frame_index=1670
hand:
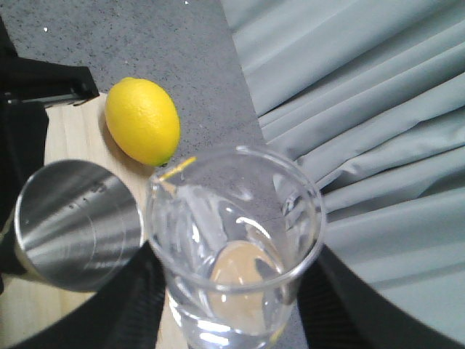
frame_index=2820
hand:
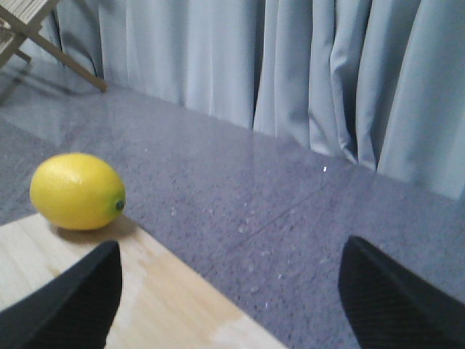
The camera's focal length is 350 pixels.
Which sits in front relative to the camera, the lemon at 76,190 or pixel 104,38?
The lemon at 76,190 sits closer.

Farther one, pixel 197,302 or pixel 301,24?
Pixel 301,24, I'd say.

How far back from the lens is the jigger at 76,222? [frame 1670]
Around 128mm.

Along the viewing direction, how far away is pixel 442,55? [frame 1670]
Roughly 513mm from the viewpoint.

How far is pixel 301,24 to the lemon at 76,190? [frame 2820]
Roughly 399mm.

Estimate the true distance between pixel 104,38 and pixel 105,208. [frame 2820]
It comes to 697mm.

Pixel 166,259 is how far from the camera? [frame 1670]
Roughly 95mm.

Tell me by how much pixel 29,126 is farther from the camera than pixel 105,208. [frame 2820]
318mm behind.

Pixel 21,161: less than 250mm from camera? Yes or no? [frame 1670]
Yes.

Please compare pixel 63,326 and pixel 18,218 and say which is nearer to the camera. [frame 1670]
Pixel 63,326 is closer.

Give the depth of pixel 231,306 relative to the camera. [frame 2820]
I'd say 247mm.

